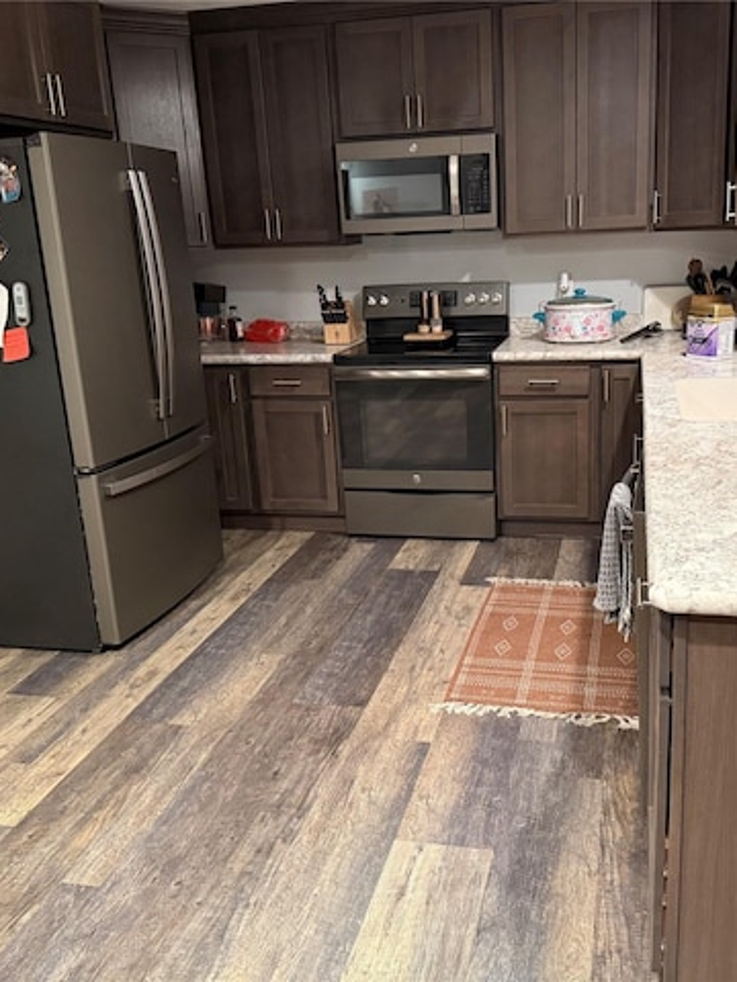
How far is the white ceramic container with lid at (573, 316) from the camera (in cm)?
393.4
